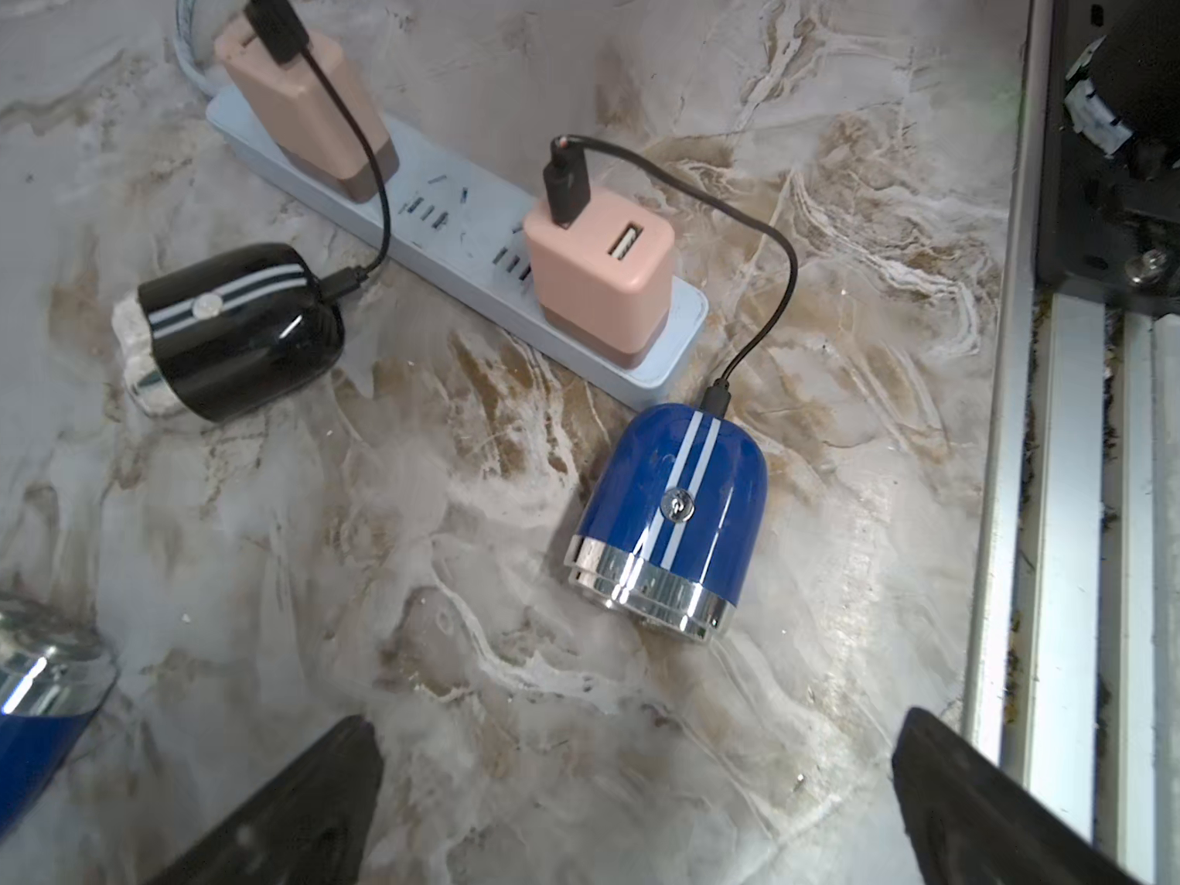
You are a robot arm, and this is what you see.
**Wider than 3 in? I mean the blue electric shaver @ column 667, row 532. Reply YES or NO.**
NO

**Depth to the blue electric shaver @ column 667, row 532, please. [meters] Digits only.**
0.158

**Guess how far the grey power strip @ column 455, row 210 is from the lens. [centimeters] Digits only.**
20.4

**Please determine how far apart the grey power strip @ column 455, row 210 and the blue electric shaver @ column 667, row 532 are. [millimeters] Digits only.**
145

